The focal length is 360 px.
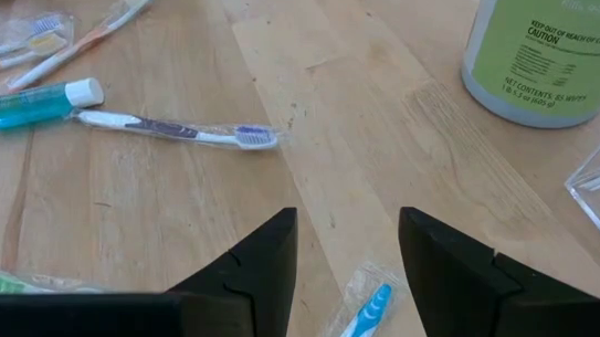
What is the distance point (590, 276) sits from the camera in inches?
7.57

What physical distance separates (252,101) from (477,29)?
0.179m

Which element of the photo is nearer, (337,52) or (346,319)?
(346,319)

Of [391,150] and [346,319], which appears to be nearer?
[346,319]

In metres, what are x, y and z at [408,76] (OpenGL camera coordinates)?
(0.092, 0.077, -0.296)

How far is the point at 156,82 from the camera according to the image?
325 mm

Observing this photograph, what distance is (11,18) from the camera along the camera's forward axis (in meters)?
0.416

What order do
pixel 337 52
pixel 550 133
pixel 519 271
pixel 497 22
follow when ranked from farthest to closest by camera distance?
pixel 337 52 > pixel 550 133 > pixel 497 22 > pixel 519 271

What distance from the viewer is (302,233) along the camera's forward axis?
227 mm

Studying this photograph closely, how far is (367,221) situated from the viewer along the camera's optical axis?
0.743 ft

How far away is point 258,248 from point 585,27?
0.705ft

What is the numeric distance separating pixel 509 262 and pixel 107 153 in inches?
11.37

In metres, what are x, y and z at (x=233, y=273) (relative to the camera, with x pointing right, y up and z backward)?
(-0.012, -0.019, -0.066)

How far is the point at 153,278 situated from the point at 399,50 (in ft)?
0.876

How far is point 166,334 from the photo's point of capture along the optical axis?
0.037 m

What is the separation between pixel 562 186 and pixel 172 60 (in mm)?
335

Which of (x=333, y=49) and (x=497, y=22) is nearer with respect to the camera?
(x=497, y=22)

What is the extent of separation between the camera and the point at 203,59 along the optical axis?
0.338m

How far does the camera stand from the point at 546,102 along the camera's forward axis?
0.228 m

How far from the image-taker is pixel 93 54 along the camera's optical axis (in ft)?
1.183

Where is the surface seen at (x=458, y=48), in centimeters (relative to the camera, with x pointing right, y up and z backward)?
(14.1, 10.8, -31.0)

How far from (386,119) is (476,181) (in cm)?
7.9

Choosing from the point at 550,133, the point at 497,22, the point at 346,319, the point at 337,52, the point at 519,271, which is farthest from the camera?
the point at 337,52
